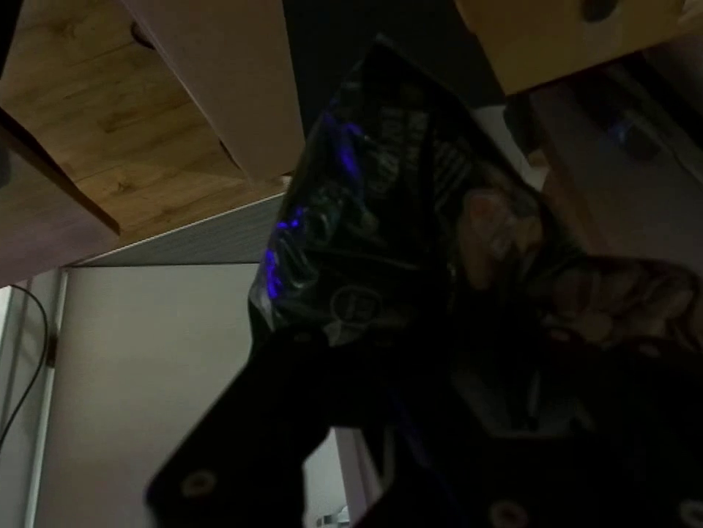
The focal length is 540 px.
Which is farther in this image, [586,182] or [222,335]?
[222,335]

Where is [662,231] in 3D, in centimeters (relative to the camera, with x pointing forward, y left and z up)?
(110.9, -66.1, 6.9)

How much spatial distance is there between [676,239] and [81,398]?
1762 millimetres

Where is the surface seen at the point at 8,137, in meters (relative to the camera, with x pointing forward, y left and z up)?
(0.538, 0.330, 0.122)

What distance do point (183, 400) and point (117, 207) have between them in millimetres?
661

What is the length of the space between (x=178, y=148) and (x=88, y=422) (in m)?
0.909

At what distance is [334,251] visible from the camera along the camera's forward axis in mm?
149

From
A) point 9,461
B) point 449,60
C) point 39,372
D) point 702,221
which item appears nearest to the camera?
point 449,60

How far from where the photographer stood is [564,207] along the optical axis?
3.713 ft

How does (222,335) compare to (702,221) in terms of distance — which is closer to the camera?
(702,221)

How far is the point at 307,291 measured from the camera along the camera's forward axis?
0.492 ft

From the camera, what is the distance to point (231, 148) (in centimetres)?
61.2

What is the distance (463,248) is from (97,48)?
4.687 ft

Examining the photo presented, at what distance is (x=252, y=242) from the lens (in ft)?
6.616

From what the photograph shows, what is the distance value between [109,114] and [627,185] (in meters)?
1.318

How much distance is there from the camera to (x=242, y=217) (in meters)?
1.899

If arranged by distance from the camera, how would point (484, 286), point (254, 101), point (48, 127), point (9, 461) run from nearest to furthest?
1. point (484, 286)
2. point (254, 101)
3. point (48, 127)
4. point (9, 461)

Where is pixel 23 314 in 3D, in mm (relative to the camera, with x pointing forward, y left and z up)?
(1783, 1048, -161)

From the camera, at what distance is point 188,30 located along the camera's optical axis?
492mm

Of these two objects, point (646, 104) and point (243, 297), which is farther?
point (243, 297)

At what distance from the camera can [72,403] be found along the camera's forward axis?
1768mm

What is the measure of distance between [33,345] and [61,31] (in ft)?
3.309

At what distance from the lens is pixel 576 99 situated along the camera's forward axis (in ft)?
4.359
